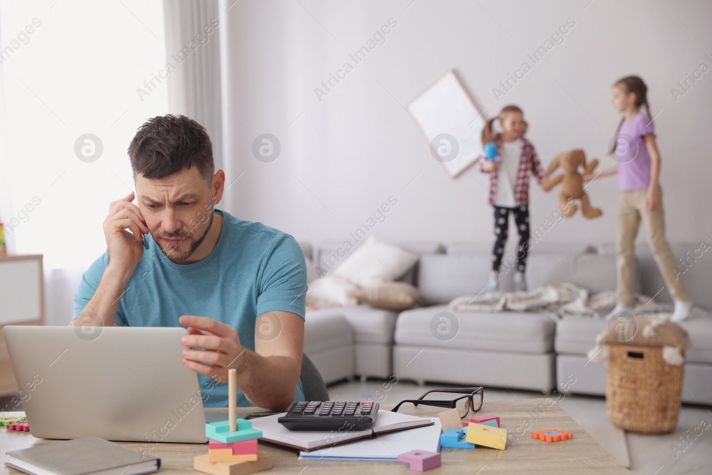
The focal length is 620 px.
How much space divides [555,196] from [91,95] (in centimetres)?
299

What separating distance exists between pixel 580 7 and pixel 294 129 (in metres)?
2.18

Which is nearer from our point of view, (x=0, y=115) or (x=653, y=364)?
(x=653, y=364)

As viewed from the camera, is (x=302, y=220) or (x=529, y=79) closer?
(x=529, y=79)

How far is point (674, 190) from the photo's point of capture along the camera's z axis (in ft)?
12.4

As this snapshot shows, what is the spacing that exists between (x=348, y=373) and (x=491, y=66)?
2.24 metres

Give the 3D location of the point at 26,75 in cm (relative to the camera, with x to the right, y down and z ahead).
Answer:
(-186, -92, 350)

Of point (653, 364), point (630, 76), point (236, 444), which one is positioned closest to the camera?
point (236, 444)

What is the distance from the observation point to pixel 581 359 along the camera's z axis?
3.12 m

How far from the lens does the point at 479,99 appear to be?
422 centimetres

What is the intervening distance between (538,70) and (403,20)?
1.03 metres

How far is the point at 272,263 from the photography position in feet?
4.38

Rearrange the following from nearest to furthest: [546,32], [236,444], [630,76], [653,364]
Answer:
[236,444]
[653,364]
[630,76]
[546,32]

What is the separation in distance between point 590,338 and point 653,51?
1.91m

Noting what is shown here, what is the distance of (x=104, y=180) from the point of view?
3840mm

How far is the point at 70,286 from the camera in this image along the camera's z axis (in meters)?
3.81

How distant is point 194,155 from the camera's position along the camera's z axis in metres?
1.29

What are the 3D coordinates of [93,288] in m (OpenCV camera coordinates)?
(-0.57, 0.11, 1.35)

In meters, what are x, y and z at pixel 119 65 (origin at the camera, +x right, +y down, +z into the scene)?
(-1.50, -1.09, 3.91)

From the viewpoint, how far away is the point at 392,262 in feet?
13.1

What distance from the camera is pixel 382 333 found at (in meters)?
3.55

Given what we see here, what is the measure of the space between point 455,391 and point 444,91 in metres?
3.46

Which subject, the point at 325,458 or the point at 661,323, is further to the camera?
the point at 661,323
